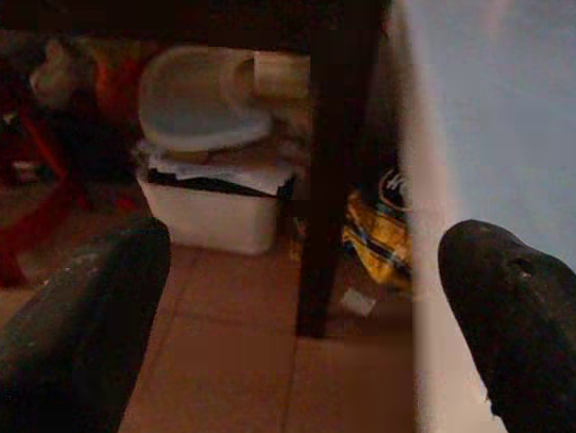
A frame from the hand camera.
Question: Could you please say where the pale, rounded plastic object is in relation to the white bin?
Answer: On top of the white bin

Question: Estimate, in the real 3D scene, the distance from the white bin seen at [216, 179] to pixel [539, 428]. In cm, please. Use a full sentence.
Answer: Pixel [539, 428] lies at a distance from the white bin seen at [216, 179] of about 82.5 cm.

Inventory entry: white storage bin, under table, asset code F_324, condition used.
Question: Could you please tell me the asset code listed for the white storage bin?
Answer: The asset code listed is F_324.

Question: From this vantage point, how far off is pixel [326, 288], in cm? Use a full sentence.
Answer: The image puts pixel [326, 288] at a depth of 76.0 cm.

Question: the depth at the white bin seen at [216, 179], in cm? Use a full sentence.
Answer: The estimated depth of the white bin seen at [216, 179] from the camera is 86.5 cm.

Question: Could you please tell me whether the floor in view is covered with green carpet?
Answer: No, the floor looks like reddish-brown tile.

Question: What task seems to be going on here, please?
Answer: Possibly moving a gripper near stored household items

